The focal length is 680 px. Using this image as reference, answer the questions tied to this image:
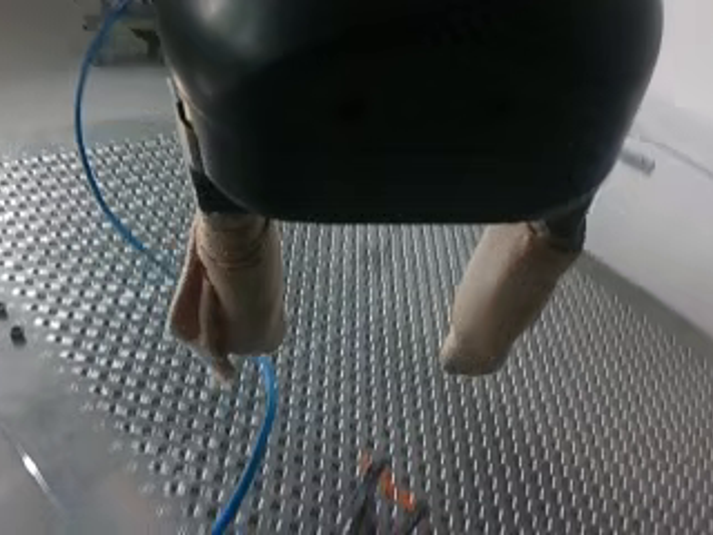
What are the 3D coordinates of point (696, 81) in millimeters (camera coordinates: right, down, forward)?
(525, -287, 1078)

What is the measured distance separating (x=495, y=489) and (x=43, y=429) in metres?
0.343

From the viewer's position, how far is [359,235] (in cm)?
77.1

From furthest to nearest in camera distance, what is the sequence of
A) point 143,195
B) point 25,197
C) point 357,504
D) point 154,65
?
point 154,65 → point 143,195 → point 25,197 → point 357,504

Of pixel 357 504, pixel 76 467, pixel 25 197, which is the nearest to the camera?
pixel 357 504

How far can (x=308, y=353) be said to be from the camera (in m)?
0.598

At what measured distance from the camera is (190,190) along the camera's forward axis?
2.421ft

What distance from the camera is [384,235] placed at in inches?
30.98

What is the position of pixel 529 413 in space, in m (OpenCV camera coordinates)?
(0.158, 0.134, 0.621)

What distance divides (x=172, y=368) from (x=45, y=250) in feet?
0.566

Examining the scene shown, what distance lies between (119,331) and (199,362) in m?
0.071

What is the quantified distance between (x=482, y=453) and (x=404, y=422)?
70mm

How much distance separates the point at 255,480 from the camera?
1.572ft

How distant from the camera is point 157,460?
0.468 metres

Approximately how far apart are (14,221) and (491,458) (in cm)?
47.1

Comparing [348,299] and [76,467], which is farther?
[348,299]

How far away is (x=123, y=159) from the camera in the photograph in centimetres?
74.5

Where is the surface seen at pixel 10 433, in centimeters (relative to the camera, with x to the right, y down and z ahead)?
(-23.4, 11.2, 44.9)

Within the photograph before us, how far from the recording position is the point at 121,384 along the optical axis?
50.9 centimetres

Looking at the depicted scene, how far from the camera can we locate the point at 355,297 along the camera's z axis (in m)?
0.679

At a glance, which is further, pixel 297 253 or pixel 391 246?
pixel 391 246

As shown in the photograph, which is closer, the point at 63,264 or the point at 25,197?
the point at 63,264

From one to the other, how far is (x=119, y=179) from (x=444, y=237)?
37.8 centimetres
